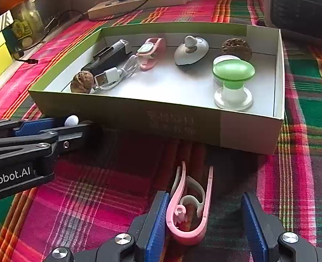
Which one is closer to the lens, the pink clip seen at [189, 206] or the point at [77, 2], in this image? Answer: The pink clip seen at [189, 206].
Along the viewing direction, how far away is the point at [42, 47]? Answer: 43.6 cm.
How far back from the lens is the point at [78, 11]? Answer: 59.3 cm.
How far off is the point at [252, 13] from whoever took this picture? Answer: 33.3 cm.
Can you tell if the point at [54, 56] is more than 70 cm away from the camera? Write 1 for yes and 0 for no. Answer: 0
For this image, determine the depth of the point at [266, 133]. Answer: 11.9 cm.
